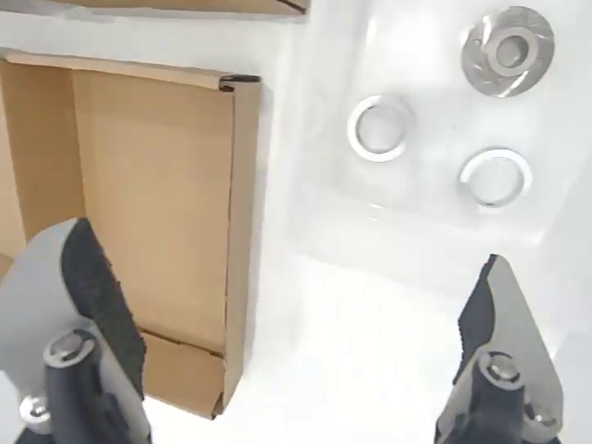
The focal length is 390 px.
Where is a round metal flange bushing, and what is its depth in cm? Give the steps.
Position in the image: (509, 50)
Endpoints: (478, 22), (537, 81)
Apparent span = √((537 - 478)² + (81 - 22)²) = 83 px
Actual span ≈ 5.6 cm
Distance from the camera = focal length × actual span / apparent span = 390 × 5.6 / 83 = 26.3 cm
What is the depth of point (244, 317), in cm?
40.2
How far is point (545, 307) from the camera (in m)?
0.311
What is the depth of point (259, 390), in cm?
44.3
